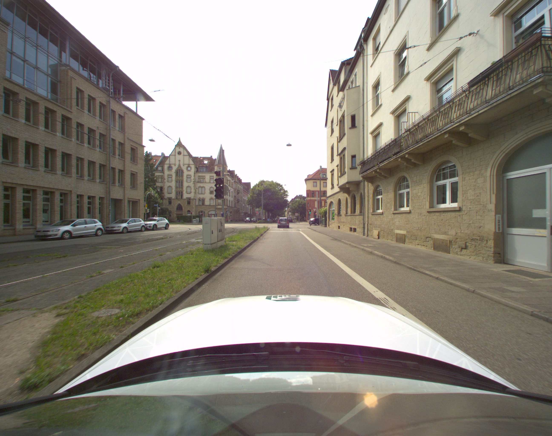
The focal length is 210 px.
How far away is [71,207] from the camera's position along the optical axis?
18.9 metres

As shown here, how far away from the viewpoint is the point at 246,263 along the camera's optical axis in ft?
22.8

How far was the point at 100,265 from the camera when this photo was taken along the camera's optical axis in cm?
646

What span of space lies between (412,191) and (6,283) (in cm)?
1443

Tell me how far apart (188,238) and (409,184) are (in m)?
14.1

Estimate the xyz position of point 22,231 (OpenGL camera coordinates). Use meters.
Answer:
(-19.22, -1.09, -15.39)

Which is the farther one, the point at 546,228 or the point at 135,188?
the point at 135,188

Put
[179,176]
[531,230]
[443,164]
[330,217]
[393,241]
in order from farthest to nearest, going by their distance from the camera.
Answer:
[179,176], [330,217], [393,241], [443,164], [531,230]

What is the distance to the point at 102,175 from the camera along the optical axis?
22651mm

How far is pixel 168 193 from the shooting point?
6358cm

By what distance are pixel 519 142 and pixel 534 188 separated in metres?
1.32

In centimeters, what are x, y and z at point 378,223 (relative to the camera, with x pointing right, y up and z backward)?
(684, -42, -1430)

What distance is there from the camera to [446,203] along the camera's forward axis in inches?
340

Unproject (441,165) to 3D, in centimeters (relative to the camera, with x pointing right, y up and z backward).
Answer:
(692, 219, -887)

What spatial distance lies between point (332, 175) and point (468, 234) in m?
21.8

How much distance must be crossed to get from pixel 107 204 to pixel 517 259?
30.9 m

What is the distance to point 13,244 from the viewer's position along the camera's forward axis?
11.8 metres

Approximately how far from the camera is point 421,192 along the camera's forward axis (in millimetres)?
9888

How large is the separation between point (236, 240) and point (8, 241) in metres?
13.8

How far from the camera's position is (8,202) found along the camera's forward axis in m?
15.2

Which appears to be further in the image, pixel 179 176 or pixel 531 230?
pixel 179 176

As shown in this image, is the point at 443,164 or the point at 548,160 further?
the point at 443,164

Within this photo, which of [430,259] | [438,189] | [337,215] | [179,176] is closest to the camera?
[430,259]
